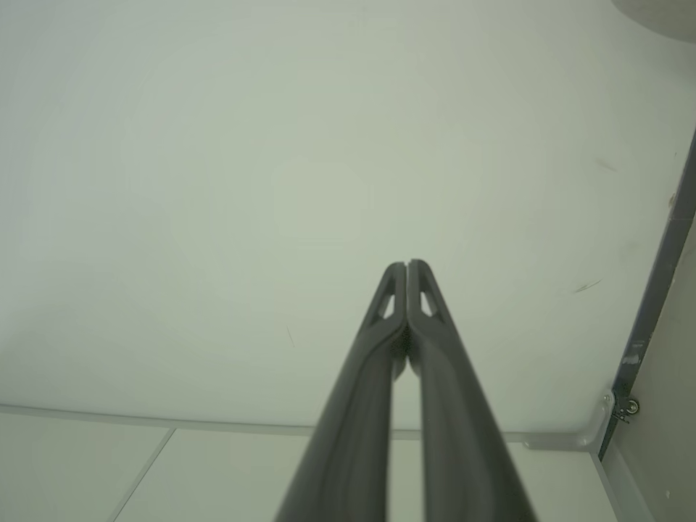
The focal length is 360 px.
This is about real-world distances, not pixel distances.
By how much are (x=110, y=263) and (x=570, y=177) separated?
1013 mm

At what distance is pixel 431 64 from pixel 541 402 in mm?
878

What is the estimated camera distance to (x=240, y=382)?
101.5 centimetres

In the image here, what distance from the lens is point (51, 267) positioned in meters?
0.93

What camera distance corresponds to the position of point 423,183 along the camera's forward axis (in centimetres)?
70.0

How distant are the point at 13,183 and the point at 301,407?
2.768 feet

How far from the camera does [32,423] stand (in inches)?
44.36

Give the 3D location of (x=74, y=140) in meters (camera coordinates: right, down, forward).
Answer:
(-0.526, -0.232, 0.761)

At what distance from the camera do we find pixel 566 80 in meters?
0.58

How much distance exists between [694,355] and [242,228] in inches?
38.12

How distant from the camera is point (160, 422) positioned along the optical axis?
1124mm

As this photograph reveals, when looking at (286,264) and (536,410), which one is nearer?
(286,264)

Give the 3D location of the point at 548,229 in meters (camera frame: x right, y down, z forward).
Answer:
(0.410, -0.066, 0.695)

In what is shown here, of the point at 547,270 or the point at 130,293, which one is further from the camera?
the point at 130,293

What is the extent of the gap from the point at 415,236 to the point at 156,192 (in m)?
0.54

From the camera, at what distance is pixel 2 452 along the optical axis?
1036 mm

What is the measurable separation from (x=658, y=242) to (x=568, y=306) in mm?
221

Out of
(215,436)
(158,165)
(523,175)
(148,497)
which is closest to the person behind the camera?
(523,175)

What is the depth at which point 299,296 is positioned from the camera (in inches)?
33.58

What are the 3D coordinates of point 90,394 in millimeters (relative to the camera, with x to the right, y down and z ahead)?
(-806, 420, 1173)

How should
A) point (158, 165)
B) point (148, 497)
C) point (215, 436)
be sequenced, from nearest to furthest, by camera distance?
1. point (158, 165)
2. point (148, 497)
3. point (215, 436)

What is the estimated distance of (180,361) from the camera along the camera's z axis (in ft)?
3.32

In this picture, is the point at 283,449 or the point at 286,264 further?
the point at 283,449
